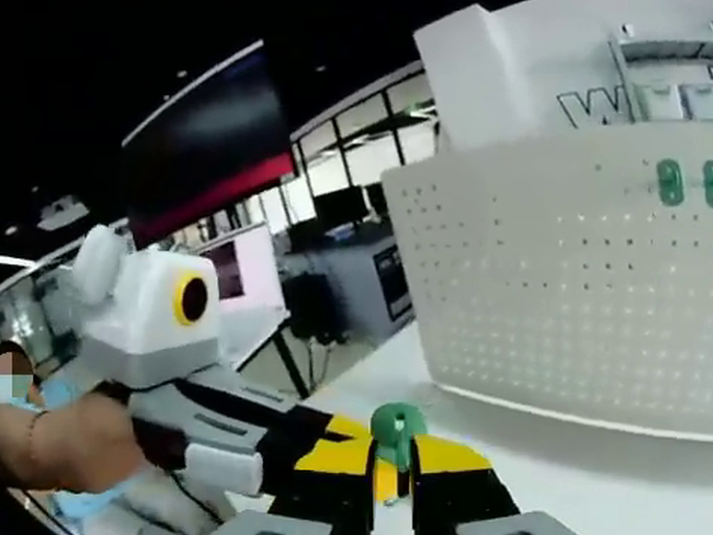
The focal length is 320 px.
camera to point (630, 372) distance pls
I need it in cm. 25.6
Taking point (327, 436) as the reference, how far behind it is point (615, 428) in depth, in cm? 14.3
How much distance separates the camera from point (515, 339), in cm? 37.4
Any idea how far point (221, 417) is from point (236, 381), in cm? 4.7
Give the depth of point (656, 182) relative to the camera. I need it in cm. 19.0
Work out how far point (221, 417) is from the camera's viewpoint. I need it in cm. 12.3
